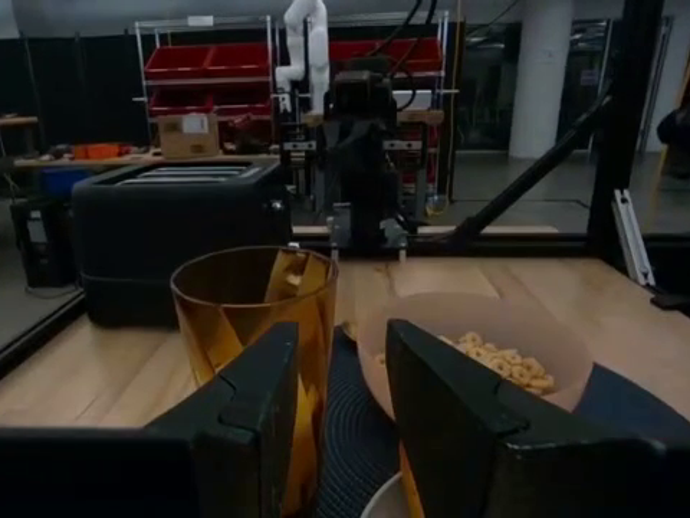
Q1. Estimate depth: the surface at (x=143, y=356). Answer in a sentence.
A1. The range from the camera to the surface at (x=143, y=356) is 46.9 cm.

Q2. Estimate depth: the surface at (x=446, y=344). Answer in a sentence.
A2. The range from the camera to the surface at (x=446, y=344) is 9.3 cm.

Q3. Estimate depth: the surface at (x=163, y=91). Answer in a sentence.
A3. The range from the camera to the surface at (x=163, y=91) is 360.0 cm.

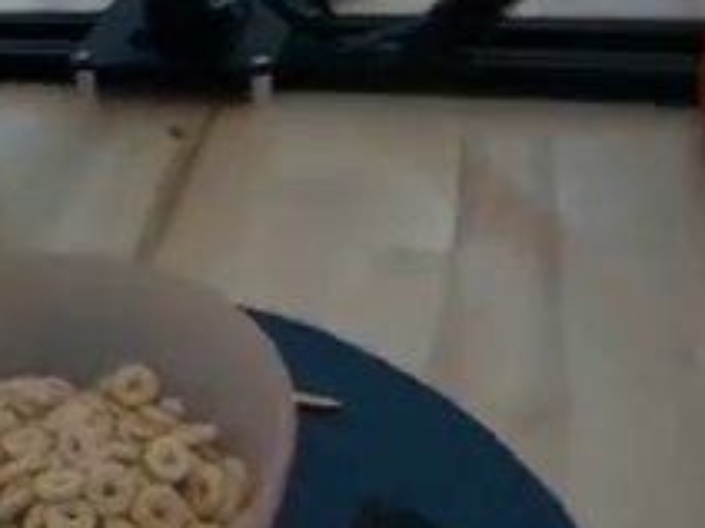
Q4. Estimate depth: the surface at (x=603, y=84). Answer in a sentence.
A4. The range from the camera to the surface at (x=603, y=84) is 64.7 cm.

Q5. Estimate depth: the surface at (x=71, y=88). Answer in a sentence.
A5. The range from the camera to the surface at (x=71, y=88) is 65.3 cm.

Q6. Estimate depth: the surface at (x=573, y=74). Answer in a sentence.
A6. The range from the camera to the surface at (x=573, y=74) is 64.6 cm.

